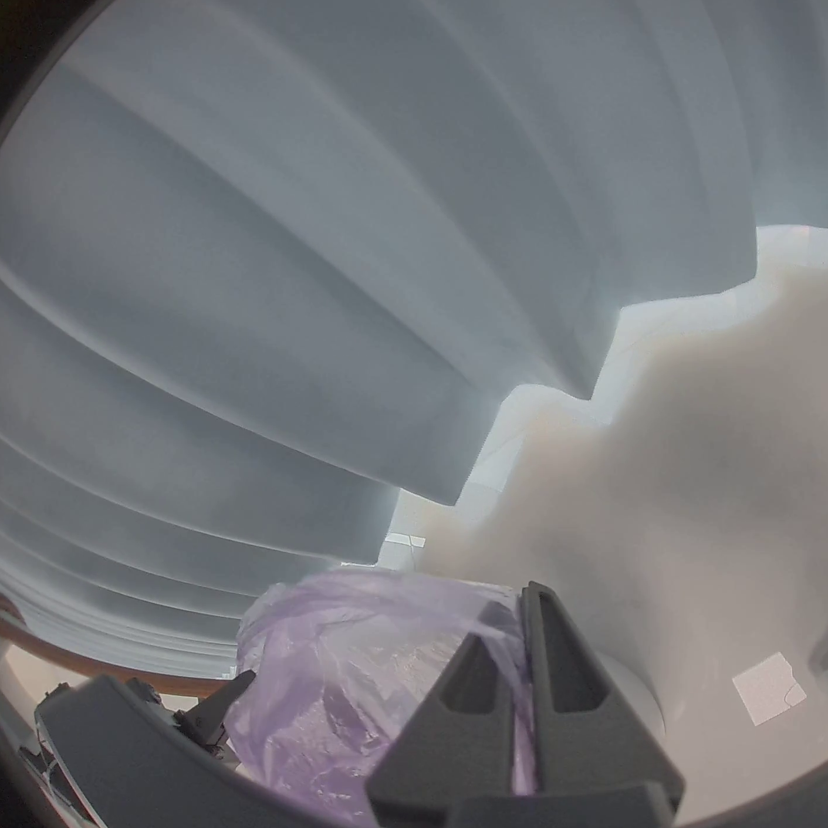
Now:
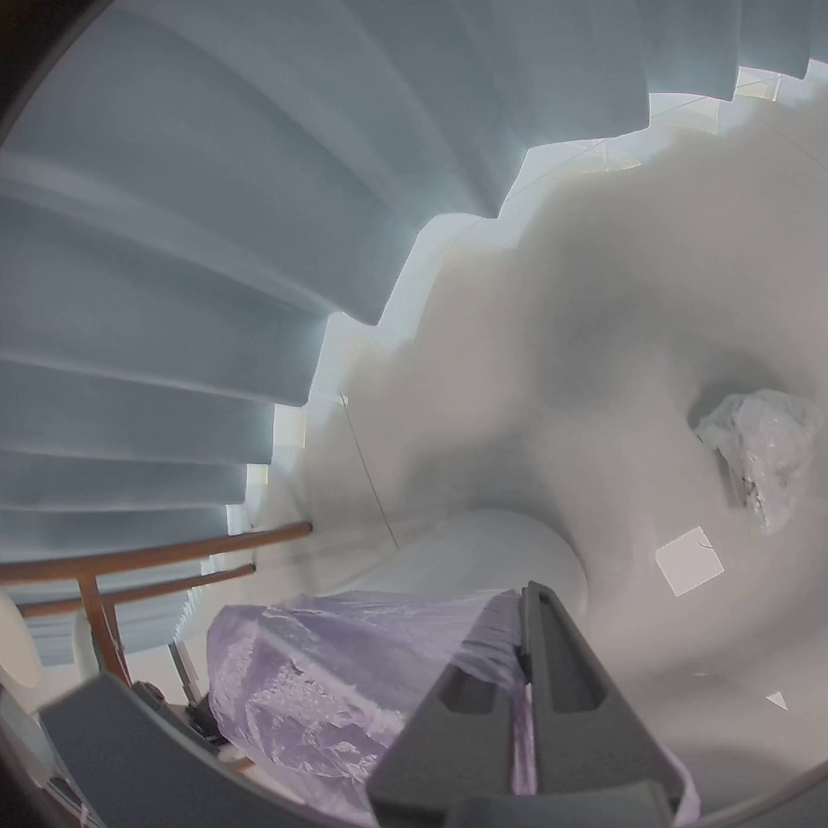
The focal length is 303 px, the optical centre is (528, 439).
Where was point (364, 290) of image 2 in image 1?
[443, 471]
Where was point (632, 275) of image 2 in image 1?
[752, 479]
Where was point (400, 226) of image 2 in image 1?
[482, 398]
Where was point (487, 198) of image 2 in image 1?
[580, 377]
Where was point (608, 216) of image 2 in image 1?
[719, 396]
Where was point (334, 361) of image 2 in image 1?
[408, 519]
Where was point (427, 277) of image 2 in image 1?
[511, 453]
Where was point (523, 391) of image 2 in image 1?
[619, 613]
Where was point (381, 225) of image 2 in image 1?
[461, 400]
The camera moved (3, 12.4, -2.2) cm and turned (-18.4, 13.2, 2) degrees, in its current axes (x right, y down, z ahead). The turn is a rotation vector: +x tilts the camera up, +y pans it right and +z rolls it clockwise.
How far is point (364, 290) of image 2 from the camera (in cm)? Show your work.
Match in image 1: (443, 471)
Lens distortion: too large to triangulate
Depth by eye ≈ 33.1 cm
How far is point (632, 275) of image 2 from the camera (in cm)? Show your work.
Match in image 1: (752, 479)
Lens distortion: too large to triangulate
Depth by eye ≈ 29.4 cm
